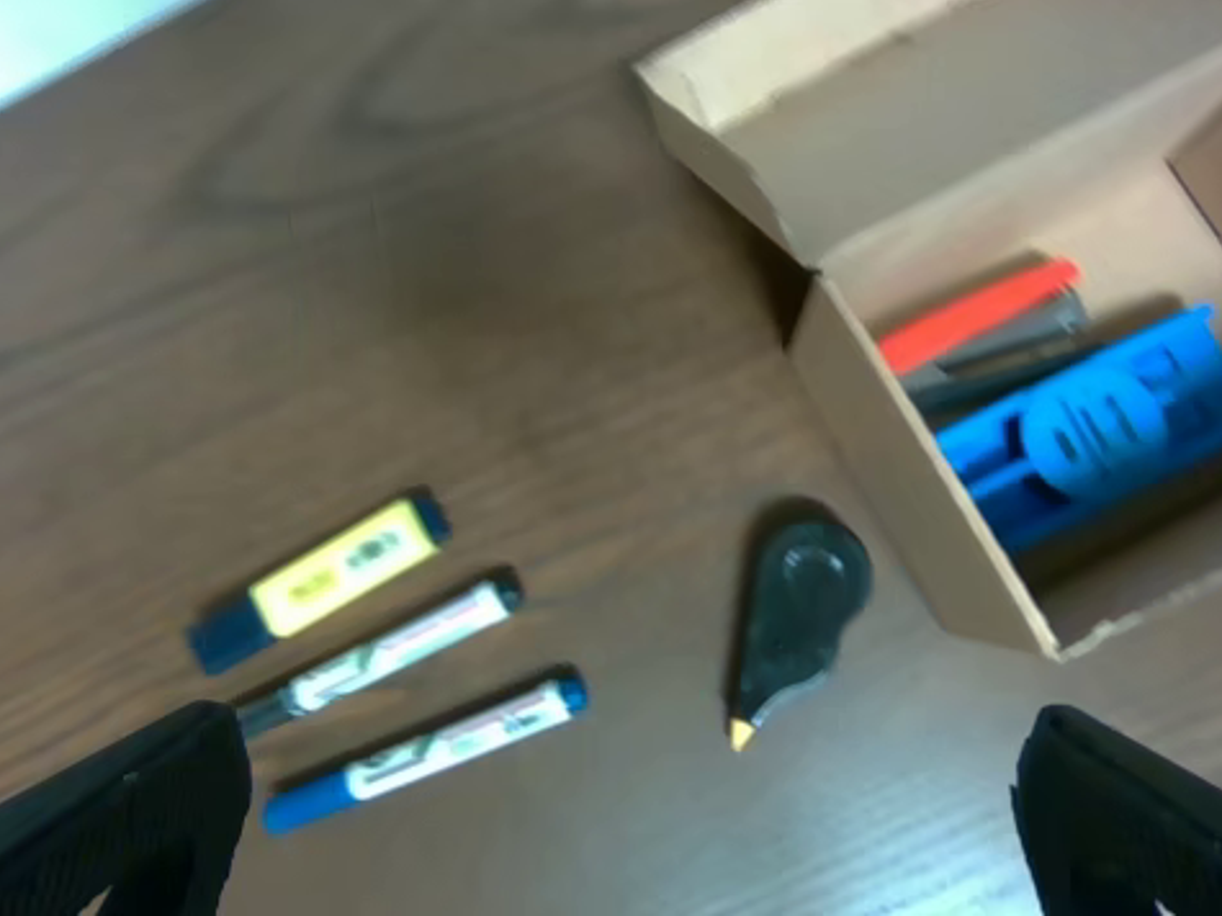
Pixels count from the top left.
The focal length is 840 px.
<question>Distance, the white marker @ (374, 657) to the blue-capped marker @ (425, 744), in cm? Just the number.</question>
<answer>4.1</answer>
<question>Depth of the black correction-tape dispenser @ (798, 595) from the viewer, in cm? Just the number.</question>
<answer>33.0</answer>
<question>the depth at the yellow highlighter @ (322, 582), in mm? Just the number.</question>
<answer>345</answer>
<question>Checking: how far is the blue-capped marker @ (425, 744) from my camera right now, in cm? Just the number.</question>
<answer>33.3</answer>
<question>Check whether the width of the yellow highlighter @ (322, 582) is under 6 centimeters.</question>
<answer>Yes.</answer>
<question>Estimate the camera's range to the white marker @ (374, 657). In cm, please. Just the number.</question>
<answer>34.0</answer>
